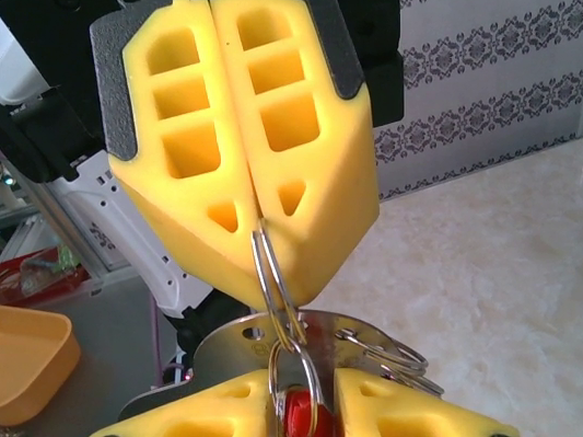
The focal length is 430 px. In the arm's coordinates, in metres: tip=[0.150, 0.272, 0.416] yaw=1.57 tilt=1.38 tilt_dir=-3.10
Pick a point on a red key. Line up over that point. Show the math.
Red key: pixel (302, 433)
Spot straight below the gripper: (307, 389)
Error right in the picture ≈ 0.001 m
Error up in the picture ≈ -0.014 m
Picture right, in the arm's axes = (cos(yaw), sin(yaw)) = (cos(1.57), sin(1.57)) = (0.001, 1.000)
Picture up, in the arm's axes = (-sin(yaw), cos(yaw)) = (-1.000, 0.001)
Move = error right × picture right + error up × picture up = 0.001 × (0.001, 1.000) + (-0.014) × (-1.000, 0.001) = (0.014, 0.001) m
Goal = tip + move = (0.150, 0.272) + (0.014, 0.001) = (0.164, 0.273) m
Length of the move = √(0.014² + 0.001²) = 0.014 m
Lined up to begin with (within 0.02 m)? 0.014 < 0.02, so yes
